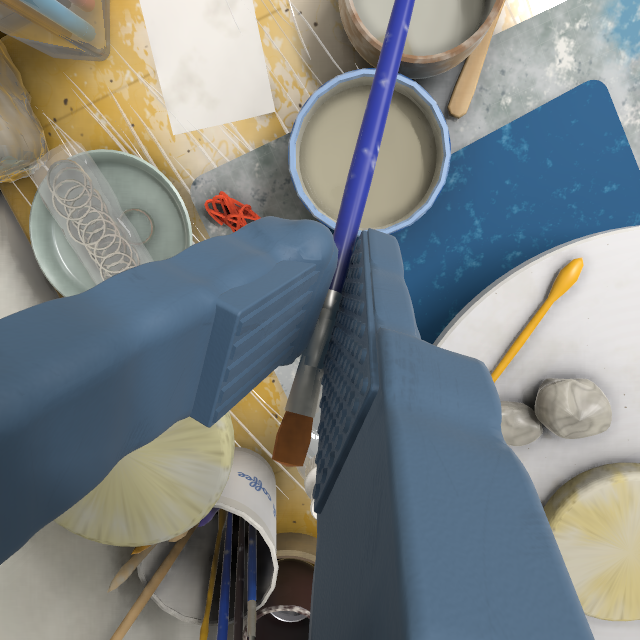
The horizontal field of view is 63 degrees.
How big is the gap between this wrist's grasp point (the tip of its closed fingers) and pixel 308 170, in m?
0.166

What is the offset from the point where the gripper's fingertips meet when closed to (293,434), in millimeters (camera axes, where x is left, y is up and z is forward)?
(12, -39, -17)

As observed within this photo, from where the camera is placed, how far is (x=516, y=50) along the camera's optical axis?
0.308 meters

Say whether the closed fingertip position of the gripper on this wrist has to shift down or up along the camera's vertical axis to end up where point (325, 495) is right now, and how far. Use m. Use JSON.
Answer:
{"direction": "down", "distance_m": 0.042}

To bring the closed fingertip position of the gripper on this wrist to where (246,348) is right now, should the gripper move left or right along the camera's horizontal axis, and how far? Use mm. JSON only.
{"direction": "left", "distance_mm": 19}

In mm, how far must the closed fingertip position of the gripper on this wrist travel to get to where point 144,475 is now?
148

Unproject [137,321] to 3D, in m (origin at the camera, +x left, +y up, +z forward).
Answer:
(0.027, 0.000, 0.076)

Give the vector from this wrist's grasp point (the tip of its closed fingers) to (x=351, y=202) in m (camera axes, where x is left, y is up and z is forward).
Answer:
(-0.002, 0.019, -0.007)

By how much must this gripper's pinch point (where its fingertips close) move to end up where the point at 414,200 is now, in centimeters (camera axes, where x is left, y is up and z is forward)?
(-4.7, 5.6, 15.1)

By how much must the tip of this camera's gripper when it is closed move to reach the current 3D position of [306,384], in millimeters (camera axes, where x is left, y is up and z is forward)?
(9, -28, -15)

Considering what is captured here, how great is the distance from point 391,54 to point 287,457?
0.112 meters

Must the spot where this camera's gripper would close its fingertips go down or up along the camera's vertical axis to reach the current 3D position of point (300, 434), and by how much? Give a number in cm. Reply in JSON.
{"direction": "down", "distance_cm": 4.0}

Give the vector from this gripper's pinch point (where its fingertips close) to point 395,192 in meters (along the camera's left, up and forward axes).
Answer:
(-0.037, 0.060, 0.151)

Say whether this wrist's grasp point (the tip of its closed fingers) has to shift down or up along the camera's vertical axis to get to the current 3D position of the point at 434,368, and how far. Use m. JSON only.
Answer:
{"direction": "down", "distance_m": 0.019}

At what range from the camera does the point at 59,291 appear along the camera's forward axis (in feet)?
1.088

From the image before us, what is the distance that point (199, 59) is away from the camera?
31.7 centimetres

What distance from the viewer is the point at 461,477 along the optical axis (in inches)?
2.51

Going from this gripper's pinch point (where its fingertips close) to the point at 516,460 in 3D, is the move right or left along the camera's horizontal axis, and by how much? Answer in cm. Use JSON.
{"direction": "right", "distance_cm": 2.1}
